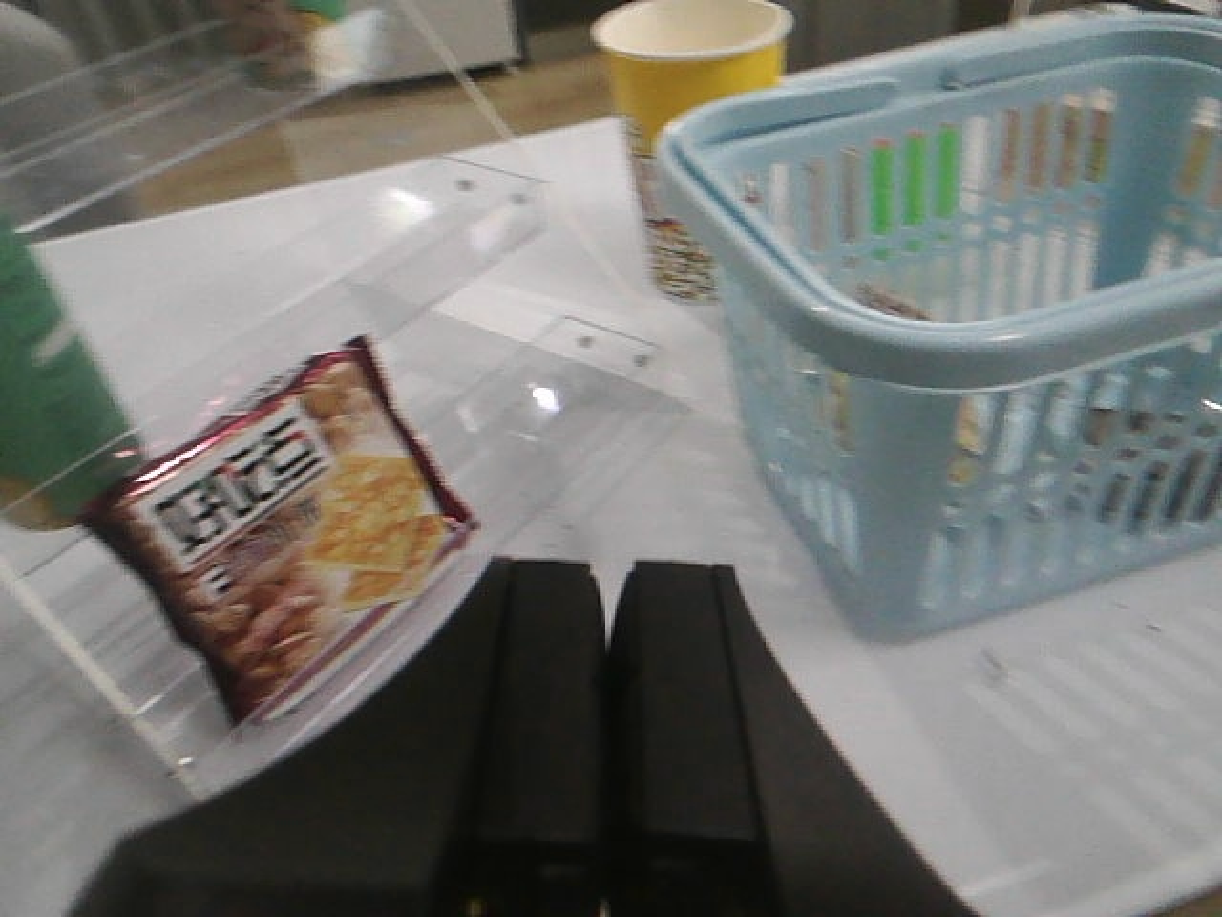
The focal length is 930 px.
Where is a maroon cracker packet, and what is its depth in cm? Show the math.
Position in the image: (281, 533)
Edge pixels: (168, 620), (420, 447)
Span in pixels = sqrt((420 - 168)^2 + (620 - 447)^2) = 306 px
Actual span ≈ 13.3 cm
Depth = focal length * actual span / span in pixels = 930 * 13.3 / 306 = 40.4 cm
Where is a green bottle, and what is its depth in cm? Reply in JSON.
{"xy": [69, 444], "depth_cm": 37.6}
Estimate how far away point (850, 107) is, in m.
0.467
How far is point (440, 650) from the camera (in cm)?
9.1
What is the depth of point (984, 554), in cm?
39.6
